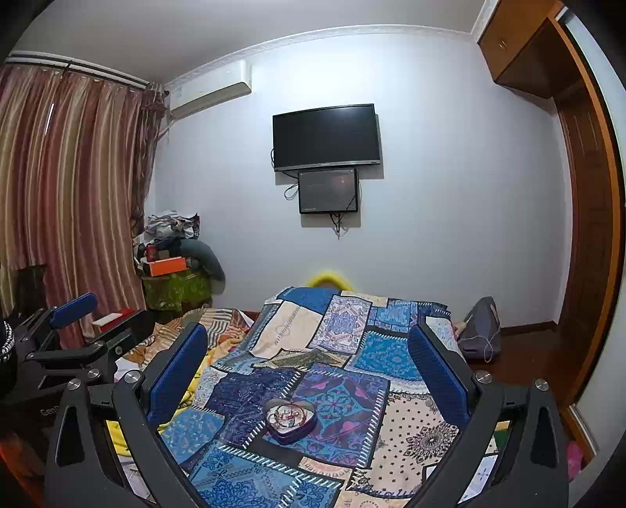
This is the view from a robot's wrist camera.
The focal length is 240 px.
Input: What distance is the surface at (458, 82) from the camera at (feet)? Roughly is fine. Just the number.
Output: 4
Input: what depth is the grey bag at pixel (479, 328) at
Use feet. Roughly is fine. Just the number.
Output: 4
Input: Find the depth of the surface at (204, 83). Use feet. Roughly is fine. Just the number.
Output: 5
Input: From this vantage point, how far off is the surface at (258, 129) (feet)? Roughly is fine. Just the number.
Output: 5
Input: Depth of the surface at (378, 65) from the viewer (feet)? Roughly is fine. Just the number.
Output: 4
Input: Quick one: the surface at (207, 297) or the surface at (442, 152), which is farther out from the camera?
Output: surface at (207, 297)
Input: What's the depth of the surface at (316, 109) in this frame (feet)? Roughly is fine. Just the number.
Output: 5
